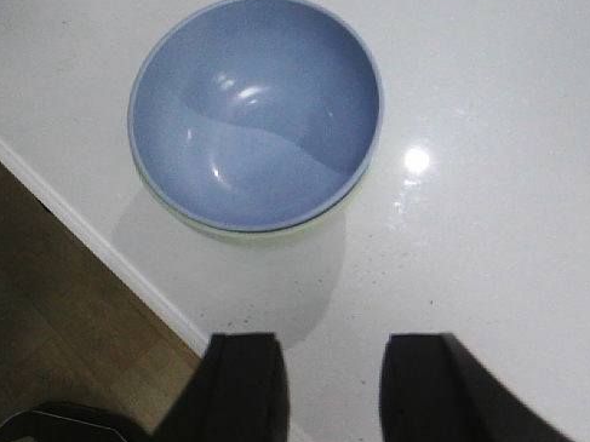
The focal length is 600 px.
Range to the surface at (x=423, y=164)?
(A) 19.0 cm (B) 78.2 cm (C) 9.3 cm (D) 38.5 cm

D

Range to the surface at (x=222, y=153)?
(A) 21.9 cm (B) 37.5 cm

B

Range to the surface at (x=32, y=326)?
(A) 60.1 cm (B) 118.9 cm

B

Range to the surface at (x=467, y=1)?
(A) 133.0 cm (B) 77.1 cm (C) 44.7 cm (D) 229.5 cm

C

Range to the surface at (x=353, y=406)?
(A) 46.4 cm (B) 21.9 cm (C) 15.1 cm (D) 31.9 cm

D

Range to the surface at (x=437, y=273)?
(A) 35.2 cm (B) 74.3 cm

A

